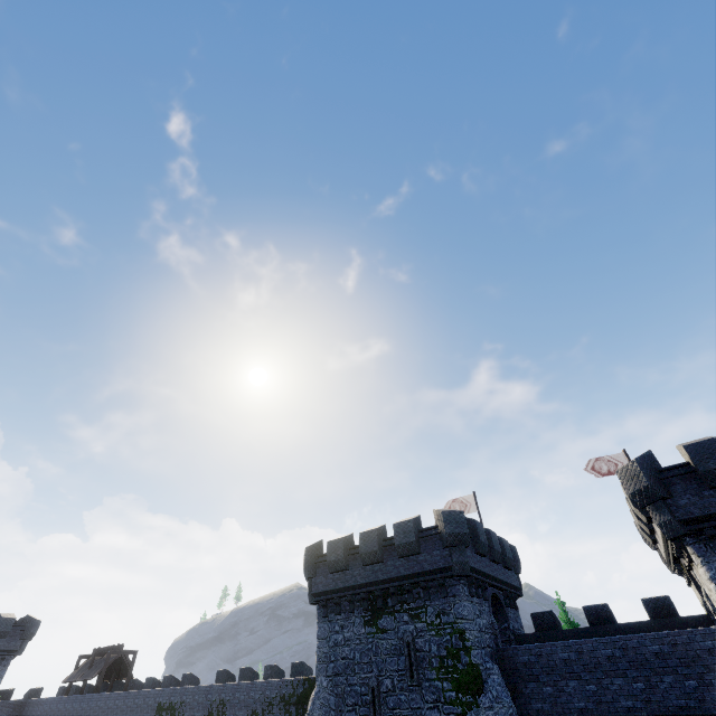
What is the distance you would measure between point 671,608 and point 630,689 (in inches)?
234

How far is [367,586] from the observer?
2111 cm

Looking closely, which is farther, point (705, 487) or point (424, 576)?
point (424, 576)

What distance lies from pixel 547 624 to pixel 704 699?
25.7 ft

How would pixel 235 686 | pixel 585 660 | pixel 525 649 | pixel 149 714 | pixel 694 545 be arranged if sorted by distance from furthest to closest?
pixel 149 714
pixel 235 686
pixel 525 649
pixel 585 660
pixel 694 545

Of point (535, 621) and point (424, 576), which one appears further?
point (535, 621)

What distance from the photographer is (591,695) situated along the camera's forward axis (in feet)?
52.3

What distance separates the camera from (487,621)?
63.5 feet

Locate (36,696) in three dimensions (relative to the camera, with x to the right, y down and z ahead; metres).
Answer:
(-38.69, 40.71, 43.06)

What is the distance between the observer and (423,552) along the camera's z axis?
20219 millimetres

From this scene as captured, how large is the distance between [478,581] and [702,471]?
11921 mm

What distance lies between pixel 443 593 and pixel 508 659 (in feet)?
14.3

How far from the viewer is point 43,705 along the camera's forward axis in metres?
37.2

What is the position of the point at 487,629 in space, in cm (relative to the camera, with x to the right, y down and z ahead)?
(684, 1435, 1894)

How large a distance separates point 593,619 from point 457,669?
9260 millimetres

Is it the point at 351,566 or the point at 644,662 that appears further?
the point at 351,566

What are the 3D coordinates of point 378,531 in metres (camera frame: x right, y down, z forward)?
(1.28, 10.74, 22.11)

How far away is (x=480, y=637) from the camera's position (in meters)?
17.9

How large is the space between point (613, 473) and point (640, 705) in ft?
42.9

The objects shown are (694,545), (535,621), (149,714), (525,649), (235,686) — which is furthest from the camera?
(149,714)

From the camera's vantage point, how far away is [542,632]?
20719mm

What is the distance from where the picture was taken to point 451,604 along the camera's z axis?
1847 cm

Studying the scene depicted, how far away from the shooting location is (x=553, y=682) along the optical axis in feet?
55.2
